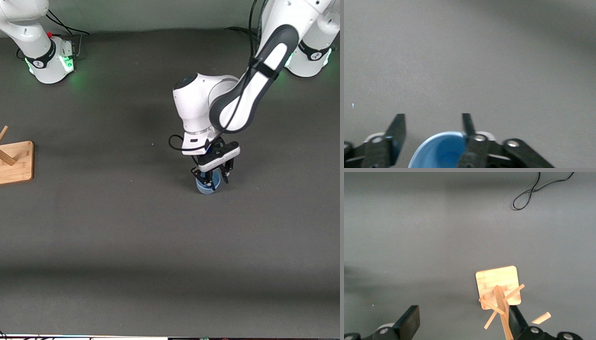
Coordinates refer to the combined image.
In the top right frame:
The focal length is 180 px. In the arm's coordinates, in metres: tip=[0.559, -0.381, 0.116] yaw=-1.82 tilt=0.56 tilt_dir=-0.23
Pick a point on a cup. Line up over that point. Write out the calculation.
Cup: pixel (439, 154)
Going straight down, the gripper lands at: (434, 132)
Error right in the image ≈ 0.003 m
Error up in the image ≈ -0.019 m
Image right, in the arm's axes = (cos(yaw), sin(yaw)) = (cos(-1.82), sin(-1.82)) = (-0.247, -0.969)
Image up, in the arm's axes = (-sin(yaw), cos(yaw)) = (0.969, -0.247)
Move = error right · image right + error up · image up = 0.003 · (-0.247, -0.969) + (-0.019) · (0.969, -0.247) = (-0.019, 0.002) m
New position = tip + move = (0.559, -0.381) + (-0.019, 0.002) = (0.540, -0.379) m
Distance to move = √((-0.019)² + 0.002²) = 0.019 m
Lined up before moving (within 0.02 m)? 0.019 < 0.02, so yes
